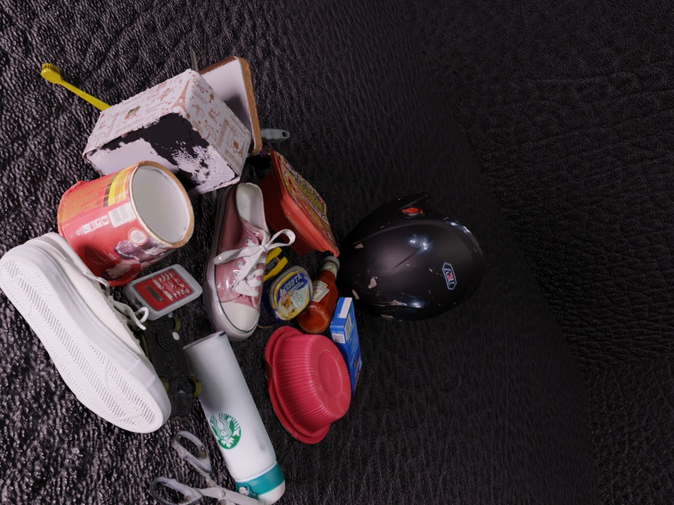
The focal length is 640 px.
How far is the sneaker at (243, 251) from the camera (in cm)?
92.6
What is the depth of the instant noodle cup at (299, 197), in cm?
111.8
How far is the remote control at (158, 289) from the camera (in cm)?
82.1
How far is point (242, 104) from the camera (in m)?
1.044
